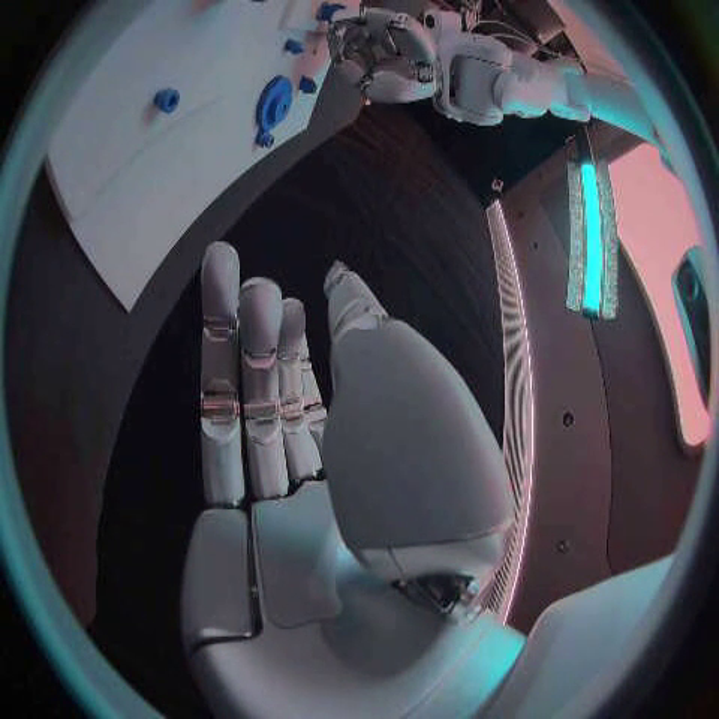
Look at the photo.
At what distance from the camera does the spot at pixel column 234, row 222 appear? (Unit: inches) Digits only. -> 10.8
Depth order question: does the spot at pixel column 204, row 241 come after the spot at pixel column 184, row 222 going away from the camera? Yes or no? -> yes
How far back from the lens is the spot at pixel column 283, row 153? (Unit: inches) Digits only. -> 11.3
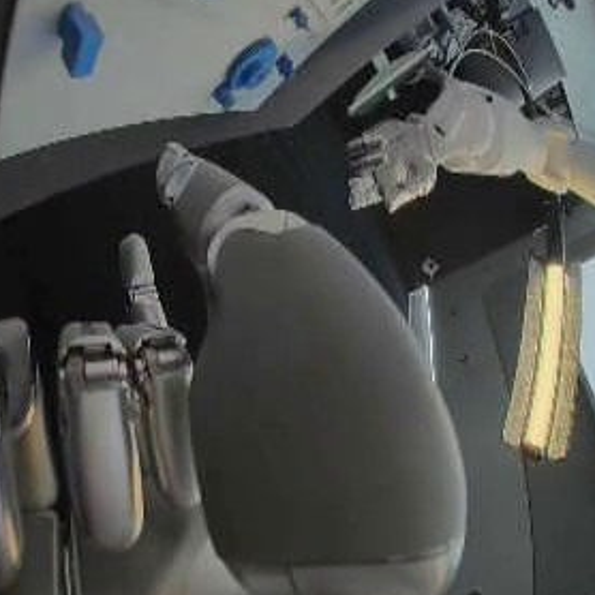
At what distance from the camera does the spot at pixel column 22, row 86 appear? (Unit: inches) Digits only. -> 3.4
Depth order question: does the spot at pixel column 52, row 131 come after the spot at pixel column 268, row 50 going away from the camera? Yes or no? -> no
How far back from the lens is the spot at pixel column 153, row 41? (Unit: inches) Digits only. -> 5.5
